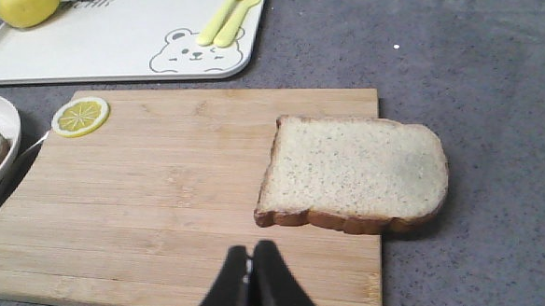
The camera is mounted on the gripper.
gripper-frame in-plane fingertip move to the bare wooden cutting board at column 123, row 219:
left by 10.8 centimeters, down by 11.5 centimeters
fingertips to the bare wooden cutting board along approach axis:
24.0 centimeters
